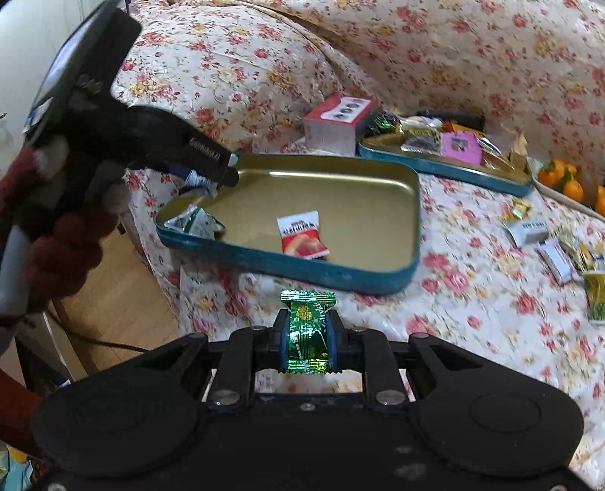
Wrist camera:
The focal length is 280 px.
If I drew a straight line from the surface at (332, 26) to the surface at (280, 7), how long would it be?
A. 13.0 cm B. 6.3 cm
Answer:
A
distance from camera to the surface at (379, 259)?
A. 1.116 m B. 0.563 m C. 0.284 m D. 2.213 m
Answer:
C
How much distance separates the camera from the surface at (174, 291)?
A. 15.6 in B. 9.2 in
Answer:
A
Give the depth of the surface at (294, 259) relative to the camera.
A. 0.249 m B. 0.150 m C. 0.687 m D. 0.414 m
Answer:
A
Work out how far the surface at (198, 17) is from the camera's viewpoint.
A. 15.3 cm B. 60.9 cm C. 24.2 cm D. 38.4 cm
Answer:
D
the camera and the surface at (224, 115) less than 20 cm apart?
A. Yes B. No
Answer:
B
